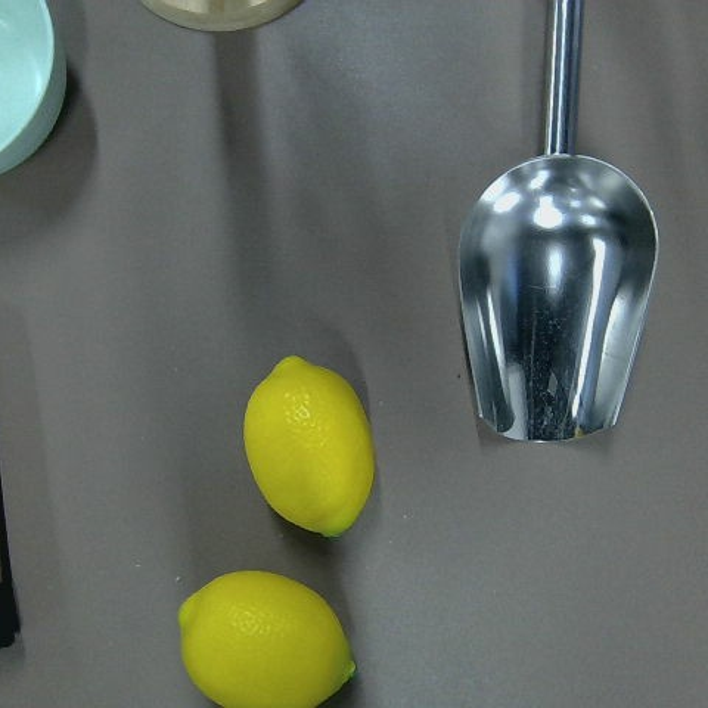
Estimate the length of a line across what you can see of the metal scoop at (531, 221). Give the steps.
Real span ~ 9.1 cm
Endpoints: (465, 221), (654, 221)
Apparent span = 654 - 465 = 189 px
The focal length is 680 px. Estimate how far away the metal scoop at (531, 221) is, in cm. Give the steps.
Depth = focal length * real span / apparent span = 680 * 9.1 / 189 = 32.7 cm
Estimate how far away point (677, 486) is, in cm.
36.2
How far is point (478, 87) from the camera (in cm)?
38.9
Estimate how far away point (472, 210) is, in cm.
35.1
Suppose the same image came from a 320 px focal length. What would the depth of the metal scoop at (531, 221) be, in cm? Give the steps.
Depth = focal length * real span / apparent span = 320 * 9.1 / 189 = 15.4 cm
